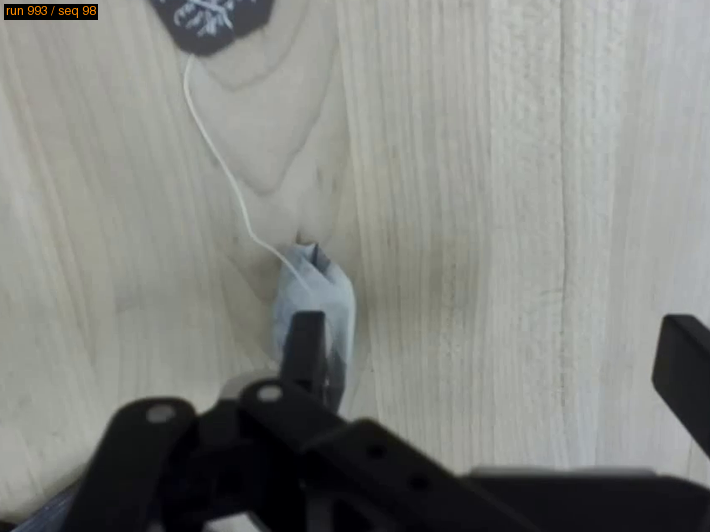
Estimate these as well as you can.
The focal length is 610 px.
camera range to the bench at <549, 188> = 19.1 cm.
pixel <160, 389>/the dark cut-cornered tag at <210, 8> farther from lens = Pixel <160, 389>.
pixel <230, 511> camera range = 11.6 cm.
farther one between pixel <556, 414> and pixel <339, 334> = Pixel <556, 414>.
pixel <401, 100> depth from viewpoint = 17.3 cm.
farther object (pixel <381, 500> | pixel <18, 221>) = Pixel <18, 221>.
